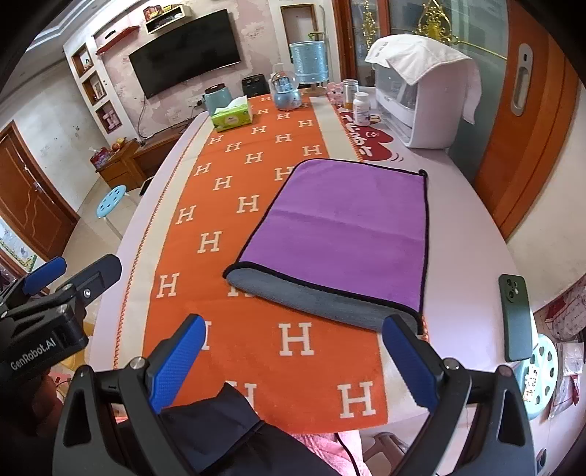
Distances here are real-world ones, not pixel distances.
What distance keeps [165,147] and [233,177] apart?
2.007 meters

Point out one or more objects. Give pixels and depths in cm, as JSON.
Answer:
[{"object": "folded purple towel", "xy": [341, 234], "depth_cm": 36.1}]

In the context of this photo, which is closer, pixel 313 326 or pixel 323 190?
pixel 313 326

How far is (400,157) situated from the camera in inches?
18.42

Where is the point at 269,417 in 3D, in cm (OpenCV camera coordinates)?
(-3.2, 21.1, 22.8)

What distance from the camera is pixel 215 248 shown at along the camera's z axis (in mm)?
392

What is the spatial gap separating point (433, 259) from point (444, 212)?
0.396ft

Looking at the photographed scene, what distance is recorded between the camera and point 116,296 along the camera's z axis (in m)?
0.366

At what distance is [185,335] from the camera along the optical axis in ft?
0.302

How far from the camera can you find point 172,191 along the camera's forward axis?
1.732 feet

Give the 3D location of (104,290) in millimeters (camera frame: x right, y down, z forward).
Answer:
(-117, 24, 100)

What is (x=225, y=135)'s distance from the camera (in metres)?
0.659

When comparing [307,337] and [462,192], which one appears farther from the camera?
[462,192]

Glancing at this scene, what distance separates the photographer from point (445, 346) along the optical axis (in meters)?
0.239

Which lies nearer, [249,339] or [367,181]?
[249,339]

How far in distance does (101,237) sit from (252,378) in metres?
2.559

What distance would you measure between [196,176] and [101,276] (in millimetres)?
517

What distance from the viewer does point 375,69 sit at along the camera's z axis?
0.459m
